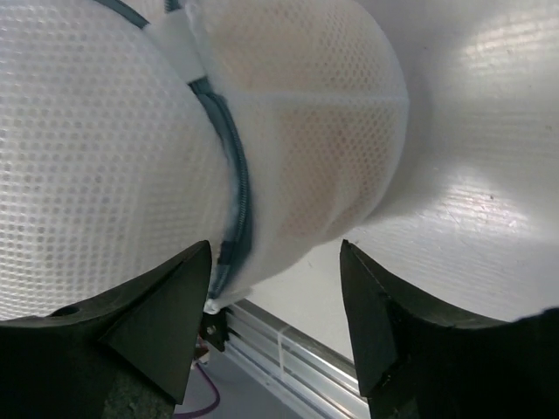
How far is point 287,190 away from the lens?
15.4 cm

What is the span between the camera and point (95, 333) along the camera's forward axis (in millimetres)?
62

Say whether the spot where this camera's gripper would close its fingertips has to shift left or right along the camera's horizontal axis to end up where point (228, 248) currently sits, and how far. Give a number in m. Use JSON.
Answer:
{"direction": "left", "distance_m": 0.021}

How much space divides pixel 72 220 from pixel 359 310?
4.21 inches

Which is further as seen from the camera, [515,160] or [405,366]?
[515,160]

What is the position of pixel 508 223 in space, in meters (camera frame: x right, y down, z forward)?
(0.117, 0.009, 0.179)

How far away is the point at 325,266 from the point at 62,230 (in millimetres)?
203

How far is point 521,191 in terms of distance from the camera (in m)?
0.17

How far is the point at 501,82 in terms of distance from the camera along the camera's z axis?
0.17 meters

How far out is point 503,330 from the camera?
4.0cm

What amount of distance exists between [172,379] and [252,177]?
79 millimetres

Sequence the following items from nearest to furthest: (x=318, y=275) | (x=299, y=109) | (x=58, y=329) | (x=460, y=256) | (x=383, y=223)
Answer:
(x=58, y=329)
(x=299, y=109)
(x=460, y=256)
(x=383, y=223)
(x=318, y=275)

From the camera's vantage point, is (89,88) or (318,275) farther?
(318,275)

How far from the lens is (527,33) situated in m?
0.15

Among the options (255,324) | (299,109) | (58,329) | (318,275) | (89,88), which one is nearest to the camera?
(58,329)

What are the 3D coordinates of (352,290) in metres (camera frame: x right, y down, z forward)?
(0.023, 0.029, 0.122)

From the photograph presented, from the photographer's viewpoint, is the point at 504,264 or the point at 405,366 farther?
the point at 504,264

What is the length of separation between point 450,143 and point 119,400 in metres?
0.19

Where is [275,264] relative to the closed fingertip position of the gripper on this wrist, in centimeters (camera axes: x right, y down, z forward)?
(0.0, 1.1, 2.6)

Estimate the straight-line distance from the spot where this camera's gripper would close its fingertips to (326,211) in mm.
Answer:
37

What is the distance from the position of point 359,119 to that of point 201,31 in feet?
0.25

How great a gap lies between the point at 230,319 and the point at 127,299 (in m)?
0.37

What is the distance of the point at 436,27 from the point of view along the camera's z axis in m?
0.18

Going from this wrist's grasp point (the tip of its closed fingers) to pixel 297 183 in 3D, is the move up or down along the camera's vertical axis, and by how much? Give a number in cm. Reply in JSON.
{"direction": "up", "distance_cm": 2.9}

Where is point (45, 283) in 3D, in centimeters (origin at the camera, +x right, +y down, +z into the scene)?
(-9.2, 2.9, 13.0)

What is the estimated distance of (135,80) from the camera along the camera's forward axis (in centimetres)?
12.6

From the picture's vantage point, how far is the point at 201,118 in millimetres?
133
